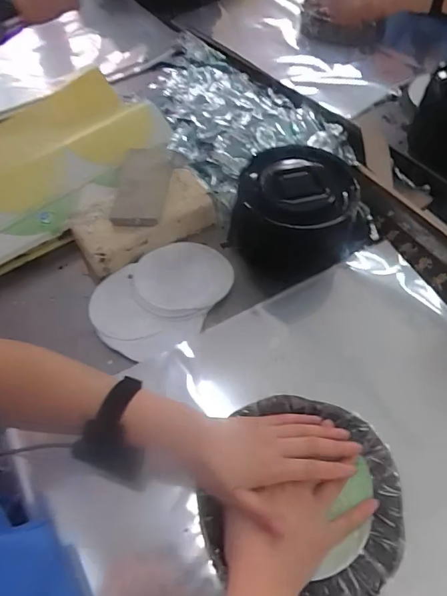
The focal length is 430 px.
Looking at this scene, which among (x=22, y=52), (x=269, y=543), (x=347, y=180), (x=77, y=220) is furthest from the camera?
(x=22, y=52)

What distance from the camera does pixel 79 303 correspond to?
62.4 centimetres

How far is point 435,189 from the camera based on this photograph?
2.219 ft

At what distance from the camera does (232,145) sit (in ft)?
2.343

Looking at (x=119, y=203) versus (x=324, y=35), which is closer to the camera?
(x=119, y=203)

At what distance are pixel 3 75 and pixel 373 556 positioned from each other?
152.4 cm

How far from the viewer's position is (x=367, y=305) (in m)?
0.572

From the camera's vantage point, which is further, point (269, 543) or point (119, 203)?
point (119, 203)

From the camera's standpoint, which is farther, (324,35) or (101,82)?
(324,35)

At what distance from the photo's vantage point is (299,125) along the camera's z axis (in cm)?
77.3

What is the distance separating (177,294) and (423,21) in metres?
0.927

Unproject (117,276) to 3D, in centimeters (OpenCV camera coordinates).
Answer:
(-15.1, -3.1, 61.8)

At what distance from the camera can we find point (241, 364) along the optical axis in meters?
0.575

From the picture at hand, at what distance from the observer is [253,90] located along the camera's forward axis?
0.836 m

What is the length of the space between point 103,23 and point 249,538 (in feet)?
4.245

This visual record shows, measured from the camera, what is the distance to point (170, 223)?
63.4cm

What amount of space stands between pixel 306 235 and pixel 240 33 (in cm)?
66.8

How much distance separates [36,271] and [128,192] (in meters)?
0.182

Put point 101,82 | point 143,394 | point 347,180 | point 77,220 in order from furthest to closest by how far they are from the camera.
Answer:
1. point 101,82
2. point 77,220
3. point 347,180
4. point 143,394

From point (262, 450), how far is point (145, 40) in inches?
44.83

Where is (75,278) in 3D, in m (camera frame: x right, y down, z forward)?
(-0.219, -0.029, 0.641)

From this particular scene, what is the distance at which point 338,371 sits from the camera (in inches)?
22.28

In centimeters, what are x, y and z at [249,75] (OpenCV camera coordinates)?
(5.1, -44.6, 86.1)
